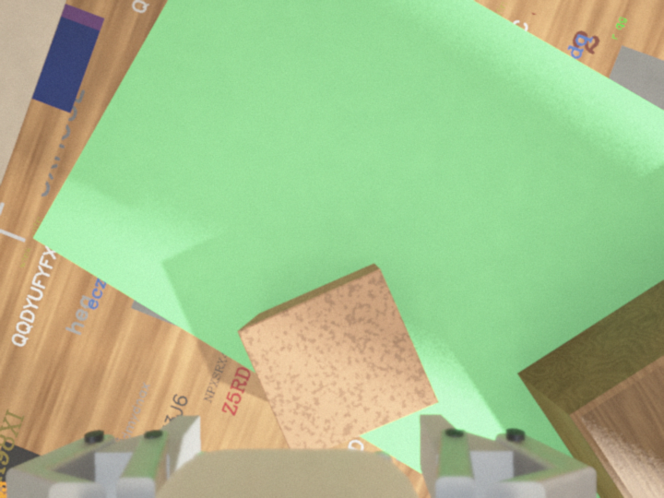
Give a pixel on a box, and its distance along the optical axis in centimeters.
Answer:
(337, 361), 21.9 centimeters

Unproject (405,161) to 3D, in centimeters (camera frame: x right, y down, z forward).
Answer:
(4.3, -5.1, 27.0)

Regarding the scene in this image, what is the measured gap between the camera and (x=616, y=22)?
0.866 ft

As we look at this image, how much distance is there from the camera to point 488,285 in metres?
0.27

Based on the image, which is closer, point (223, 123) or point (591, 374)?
point (591, 374)

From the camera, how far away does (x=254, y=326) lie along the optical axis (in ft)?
0.72

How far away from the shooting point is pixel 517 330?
10.61 inches

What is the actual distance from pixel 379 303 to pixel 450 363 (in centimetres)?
8.3

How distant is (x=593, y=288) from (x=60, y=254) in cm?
31.6

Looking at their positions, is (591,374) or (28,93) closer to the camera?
(591,374)

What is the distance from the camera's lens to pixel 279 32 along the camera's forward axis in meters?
0.27

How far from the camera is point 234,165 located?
0.27 metres

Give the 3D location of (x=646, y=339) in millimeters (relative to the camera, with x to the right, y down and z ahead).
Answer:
(151, 44, 222)

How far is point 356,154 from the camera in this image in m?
0.27

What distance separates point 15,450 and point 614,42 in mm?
430

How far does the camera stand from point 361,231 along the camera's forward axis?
0.891 feet

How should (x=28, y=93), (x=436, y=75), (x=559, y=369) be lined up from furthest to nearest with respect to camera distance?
(x=28, y=93) > (x=436, y=75) > (x=559, y=369)

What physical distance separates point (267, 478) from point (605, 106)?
281 mm
